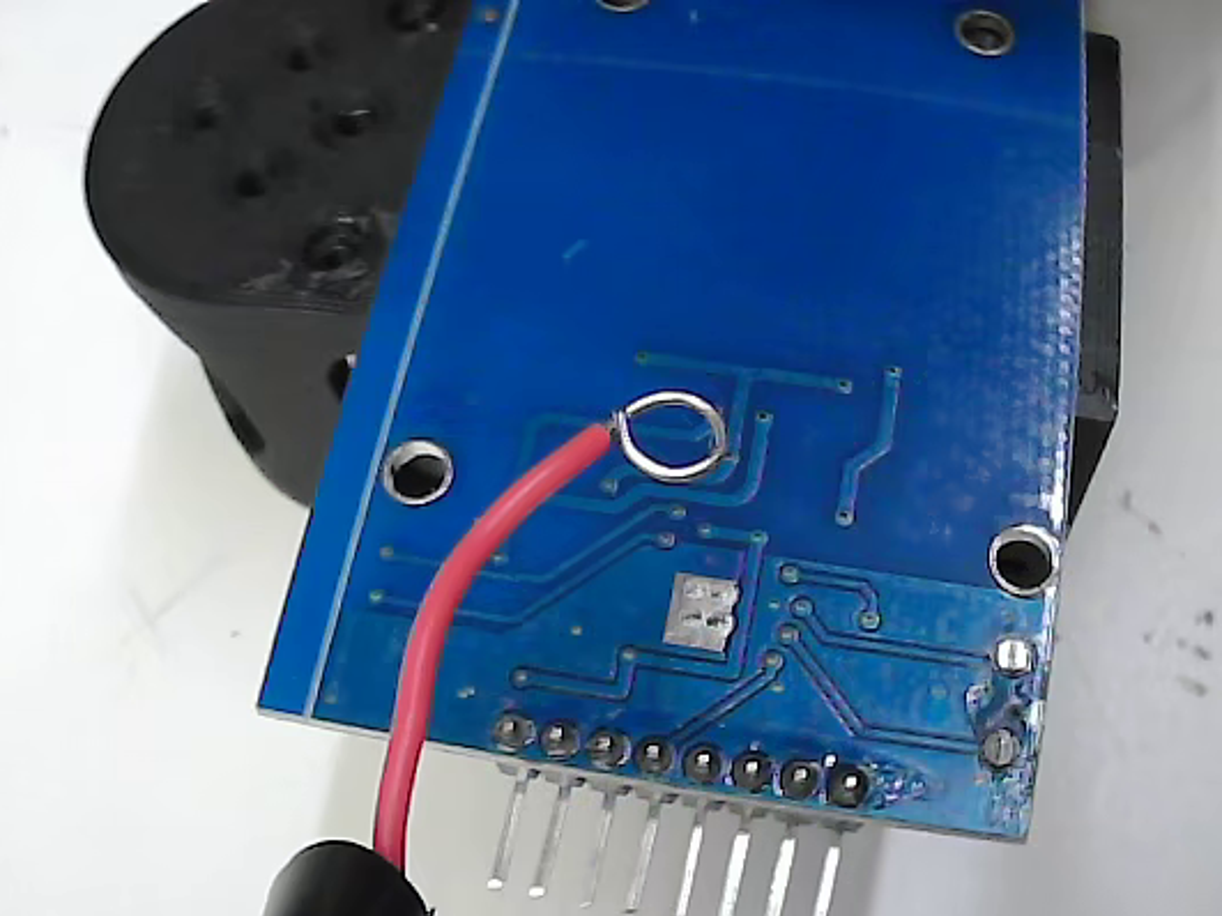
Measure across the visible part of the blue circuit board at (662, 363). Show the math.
True span: about 8.8 cm
Edges: (371, 321), (1072, 424)
Apparent span = sqrt((1072 - 371)^2 + (424 - 321)^2) = 709 px
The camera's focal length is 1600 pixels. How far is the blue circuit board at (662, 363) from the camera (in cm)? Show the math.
Depth = focal length * true span / apparent span = 1600 * 8.8 / 709 = 19.9 cm
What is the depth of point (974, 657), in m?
0.170
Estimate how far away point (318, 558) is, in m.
0.187
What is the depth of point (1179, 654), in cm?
23.7
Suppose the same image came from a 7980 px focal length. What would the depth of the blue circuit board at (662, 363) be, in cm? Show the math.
Depth = focal length * true span / apparent span = 7980 * 8.8 / 709 = 99.0 cm
